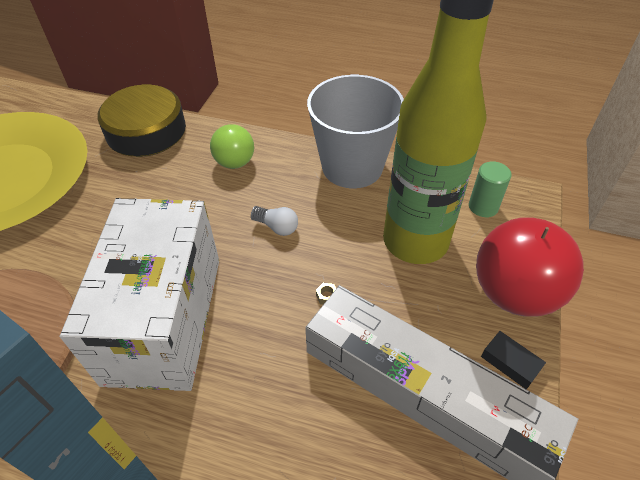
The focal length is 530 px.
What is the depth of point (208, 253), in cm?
42.1
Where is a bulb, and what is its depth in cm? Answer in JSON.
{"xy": [276, 219], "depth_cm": 46.1}
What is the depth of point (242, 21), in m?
2.204
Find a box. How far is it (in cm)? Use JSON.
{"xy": [145, 296], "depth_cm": 34.6}
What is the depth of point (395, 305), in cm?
43.1
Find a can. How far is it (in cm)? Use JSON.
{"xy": [142, 120], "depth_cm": 53.0}
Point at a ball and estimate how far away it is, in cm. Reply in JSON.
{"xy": [232, 146], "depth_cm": 50.3}
